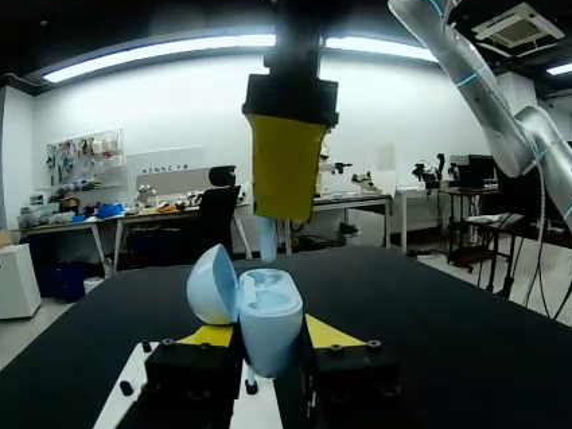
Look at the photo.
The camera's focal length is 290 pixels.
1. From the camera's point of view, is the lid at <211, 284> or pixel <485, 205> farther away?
pixel <485, 205>
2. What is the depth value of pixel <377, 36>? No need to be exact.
roughly 8 feet
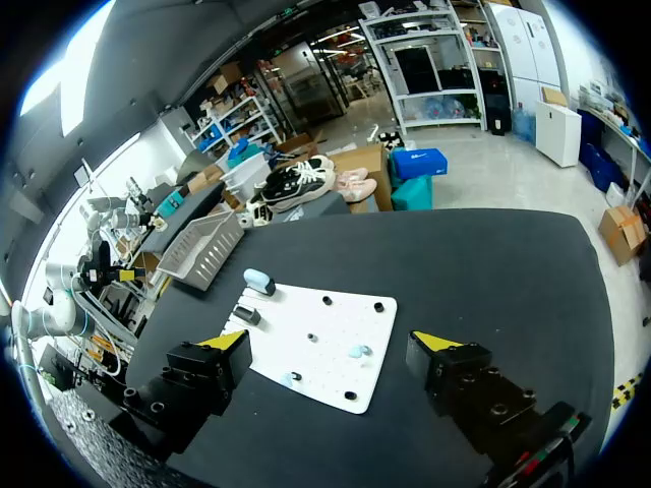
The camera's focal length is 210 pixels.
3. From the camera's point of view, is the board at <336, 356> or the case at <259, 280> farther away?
the case
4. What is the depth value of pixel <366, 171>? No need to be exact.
roughly 3 feet
